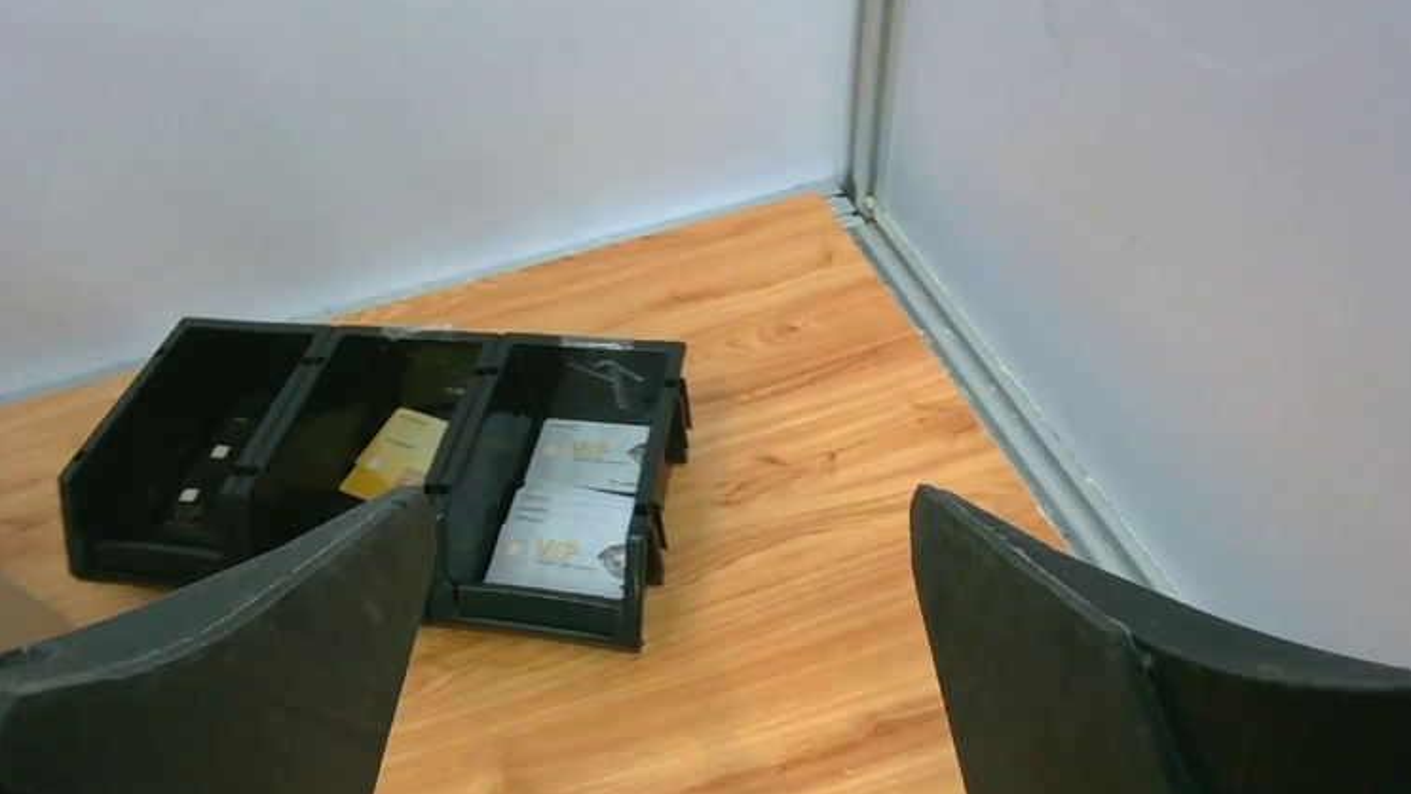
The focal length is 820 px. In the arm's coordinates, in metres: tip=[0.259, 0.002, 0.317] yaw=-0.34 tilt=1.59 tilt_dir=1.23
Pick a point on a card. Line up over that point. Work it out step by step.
Card: pixel (587, 451)
Spot straight below the gripper: below the picture
Offset right in the picture ≈ -0.084 m
Offset up in the picture ≈ 0.256 m
Picture right, in the arm's axes = (cos(yaw), sin(yaw)) = (cos(-0.34), sin(-0.34)) = (0.943, -0.333)
Picture up, in the arm's axes = (-sin(yaw), cos(yaw)) = (0.333, 0.943)
Move = offset right * picture right + offset up * picture up = -0.084 * (0.943, -0.333) + 0.256 * (0.333, 0.943) = (0.006, 0.269) m
Target = tip + move = (0.259, 0.002) + (0.006, 0.269) = (0.265, 0.271) m
Length of the move = sqrt(0.006^2 + 0.269^2) = 0.269 m
Lined up to begin with (within 0.02 m)? 0.269 >= 0.02, so no
